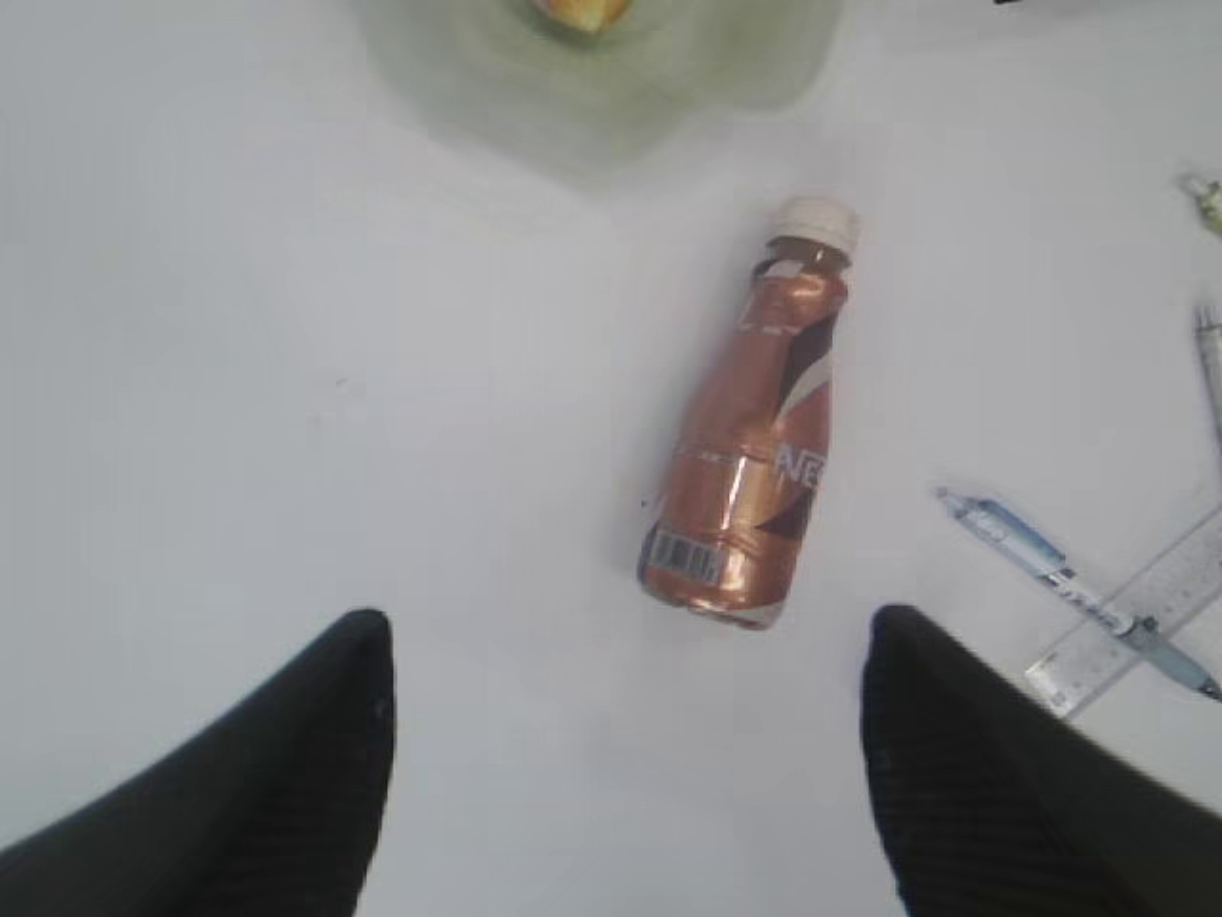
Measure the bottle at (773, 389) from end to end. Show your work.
Actual span ≈ 16.1 cm
Endpoints: (701, 614), (833, 203)
Span in the image = √((833 - 701)² + (614 - 203)²) = 432 px
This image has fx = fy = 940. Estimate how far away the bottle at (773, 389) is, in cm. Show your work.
Depth = focal length · actual span / span in the image = 940 · 16.1 / 432 = 35.0 cm
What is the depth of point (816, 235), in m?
0.35
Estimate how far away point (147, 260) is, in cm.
37.9
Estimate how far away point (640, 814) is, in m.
0.39
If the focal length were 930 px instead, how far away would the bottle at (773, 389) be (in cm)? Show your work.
Depth = focal length · actual span / span in the image = 930 · 16.1 / 432 = 34.7 cm
